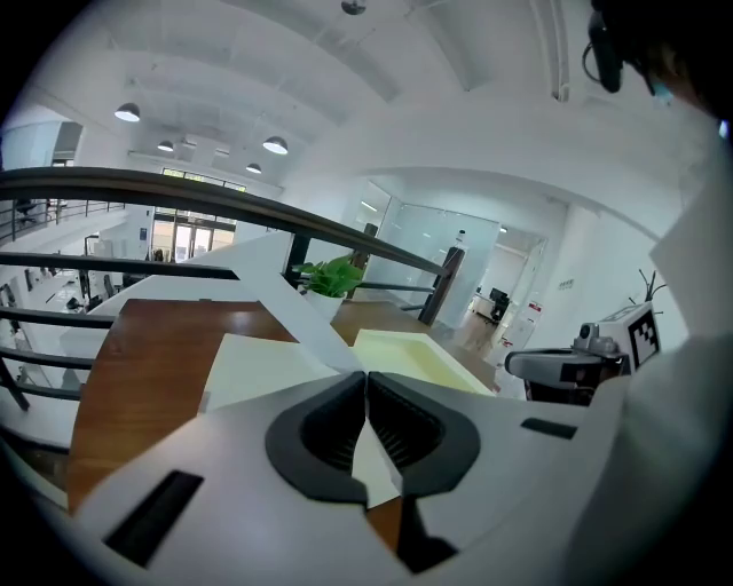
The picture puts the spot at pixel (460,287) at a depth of 3.3 meters.
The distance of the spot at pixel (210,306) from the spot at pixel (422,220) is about 4.3 meters.
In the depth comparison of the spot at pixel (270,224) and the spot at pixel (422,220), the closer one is the spot at pixel (270,224).
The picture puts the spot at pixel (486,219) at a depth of 2.9 meters.
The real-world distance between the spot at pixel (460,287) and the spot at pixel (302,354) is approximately 3.6 meters.
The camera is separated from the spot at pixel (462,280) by 3.3 meters.
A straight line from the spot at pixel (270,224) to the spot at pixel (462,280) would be 3.6 meters long.
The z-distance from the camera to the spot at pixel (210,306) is 0.3 meters.
